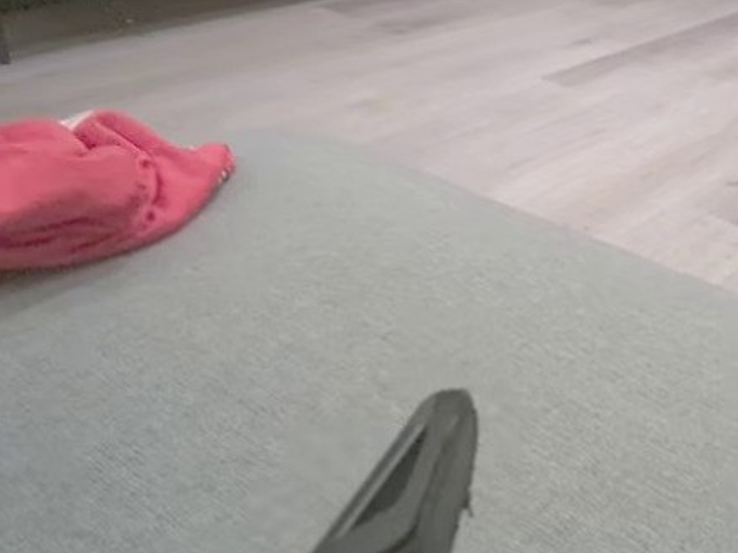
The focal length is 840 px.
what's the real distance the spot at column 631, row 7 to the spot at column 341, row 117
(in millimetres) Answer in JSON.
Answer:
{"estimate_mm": 1122}
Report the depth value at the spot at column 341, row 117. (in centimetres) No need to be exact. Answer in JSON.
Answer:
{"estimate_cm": 168}
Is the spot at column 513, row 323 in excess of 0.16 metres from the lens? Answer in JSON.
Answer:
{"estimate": true}
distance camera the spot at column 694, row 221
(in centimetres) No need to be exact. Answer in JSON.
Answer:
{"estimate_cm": 124}
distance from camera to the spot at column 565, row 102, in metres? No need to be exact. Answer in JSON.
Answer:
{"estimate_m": 1.71}
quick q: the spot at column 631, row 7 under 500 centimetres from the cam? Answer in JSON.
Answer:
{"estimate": true}
